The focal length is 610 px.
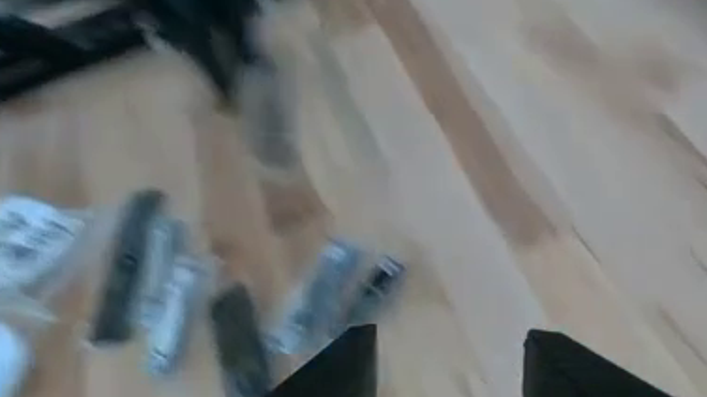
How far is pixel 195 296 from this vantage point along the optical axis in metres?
0.385

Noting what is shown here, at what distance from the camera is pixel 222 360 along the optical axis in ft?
1.138

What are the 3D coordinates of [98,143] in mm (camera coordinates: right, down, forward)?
(-210, -45, 521)

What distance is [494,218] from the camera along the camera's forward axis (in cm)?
36.4

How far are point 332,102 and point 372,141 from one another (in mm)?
59

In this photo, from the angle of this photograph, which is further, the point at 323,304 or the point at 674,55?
the point at 674,55

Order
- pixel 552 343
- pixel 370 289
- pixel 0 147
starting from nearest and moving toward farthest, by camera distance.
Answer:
1. pixel 552 343
2. pixel 370 289
3. pixel 0 147

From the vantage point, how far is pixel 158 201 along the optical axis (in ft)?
1.481

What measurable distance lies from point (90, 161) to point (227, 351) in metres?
0.242

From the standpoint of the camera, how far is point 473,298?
33.3 centimetres

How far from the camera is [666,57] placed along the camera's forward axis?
41.3 centimetres

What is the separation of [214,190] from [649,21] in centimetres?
33.9

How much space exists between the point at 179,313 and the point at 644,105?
12.71 inches

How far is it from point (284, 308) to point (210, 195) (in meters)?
0.121

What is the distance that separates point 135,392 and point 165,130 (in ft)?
0.755

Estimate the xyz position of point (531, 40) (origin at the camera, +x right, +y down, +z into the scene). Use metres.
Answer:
(0.135, -0.119, 0.463)

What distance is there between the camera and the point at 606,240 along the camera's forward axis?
0.334 m

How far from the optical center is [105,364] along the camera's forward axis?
37.1 cm

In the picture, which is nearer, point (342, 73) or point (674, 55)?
point (674, 55)

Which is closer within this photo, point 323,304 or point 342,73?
point 323,304

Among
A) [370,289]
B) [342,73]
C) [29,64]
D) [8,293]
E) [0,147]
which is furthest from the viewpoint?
[29,64]

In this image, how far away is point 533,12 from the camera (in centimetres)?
48.4

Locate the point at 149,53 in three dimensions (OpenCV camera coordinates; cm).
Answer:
(-19.0, -13.5, 59.4)
